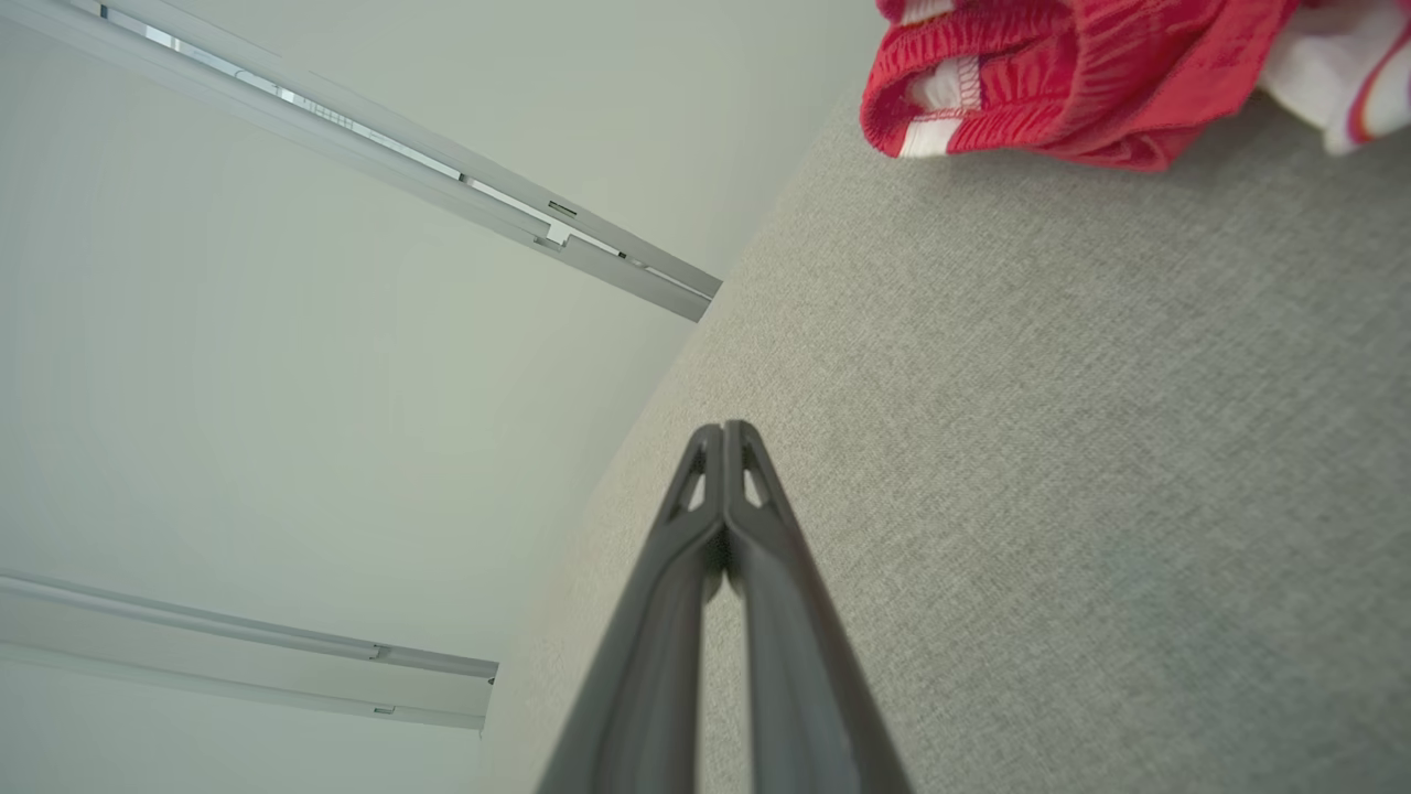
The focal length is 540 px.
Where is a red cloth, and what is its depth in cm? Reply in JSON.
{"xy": [1109, 73], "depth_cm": 12.2}
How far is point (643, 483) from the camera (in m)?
0.401
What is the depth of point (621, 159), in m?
0.663
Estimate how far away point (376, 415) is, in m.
0.818
